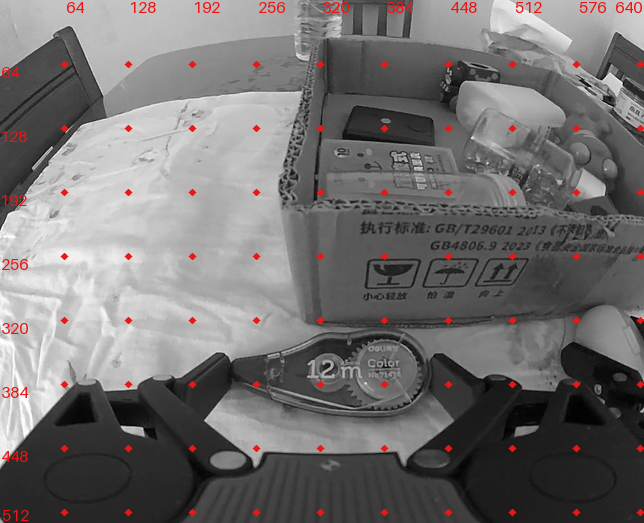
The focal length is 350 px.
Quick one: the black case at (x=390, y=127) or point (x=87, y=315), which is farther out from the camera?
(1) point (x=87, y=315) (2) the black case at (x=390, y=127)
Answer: 2
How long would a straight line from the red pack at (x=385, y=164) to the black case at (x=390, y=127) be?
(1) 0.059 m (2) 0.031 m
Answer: 1
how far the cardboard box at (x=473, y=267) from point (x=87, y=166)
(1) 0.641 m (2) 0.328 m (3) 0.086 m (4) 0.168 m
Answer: 2
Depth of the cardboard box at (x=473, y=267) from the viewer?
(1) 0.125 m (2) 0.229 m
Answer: 1
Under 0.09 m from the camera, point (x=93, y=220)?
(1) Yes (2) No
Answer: 2
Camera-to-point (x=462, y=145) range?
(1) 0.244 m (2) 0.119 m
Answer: 1
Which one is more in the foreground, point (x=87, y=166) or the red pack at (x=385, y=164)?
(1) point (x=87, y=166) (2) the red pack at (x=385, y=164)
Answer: 2
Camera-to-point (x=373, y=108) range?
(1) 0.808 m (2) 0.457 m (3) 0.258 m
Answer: 3
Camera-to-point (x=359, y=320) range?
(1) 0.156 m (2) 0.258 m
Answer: 1
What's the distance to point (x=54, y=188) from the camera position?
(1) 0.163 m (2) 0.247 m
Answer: 2
